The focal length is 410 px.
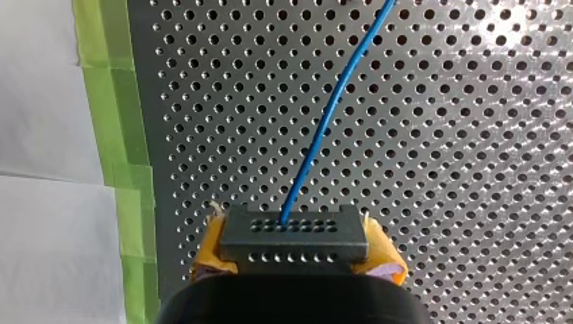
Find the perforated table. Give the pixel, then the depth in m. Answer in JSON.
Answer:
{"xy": [514, 81], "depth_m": 0.347}

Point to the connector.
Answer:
(293, 236)

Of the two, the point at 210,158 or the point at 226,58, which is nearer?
the point at 226,58

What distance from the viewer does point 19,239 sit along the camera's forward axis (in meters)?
0.465

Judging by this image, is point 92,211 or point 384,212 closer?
point 384,212

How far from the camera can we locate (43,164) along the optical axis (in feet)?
1.371

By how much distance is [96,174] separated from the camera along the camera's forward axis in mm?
416

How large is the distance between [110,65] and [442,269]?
381 mm

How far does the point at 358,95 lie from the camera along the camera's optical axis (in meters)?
0.362

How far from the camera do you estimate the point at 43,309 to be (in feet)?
1.661

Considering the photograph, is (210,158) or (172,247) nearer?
(210,158)

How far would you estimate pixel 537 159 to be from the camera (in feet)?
1.213

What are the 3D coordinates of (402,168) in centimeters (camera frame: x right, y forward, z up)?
(10.7, 38.4, 0.5)

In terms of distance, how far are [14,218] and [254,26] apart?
13.47 inches

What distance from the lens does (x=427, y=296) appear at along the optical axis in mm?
433

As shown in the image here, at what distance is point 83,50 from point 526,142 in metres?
0.407

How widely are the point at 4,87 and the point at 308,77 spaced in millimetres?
292

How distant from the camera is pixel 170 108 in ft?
1.254

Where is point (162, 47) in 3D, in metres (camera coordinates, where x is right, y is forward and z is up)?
(-0.111, 0.362, 0.112)
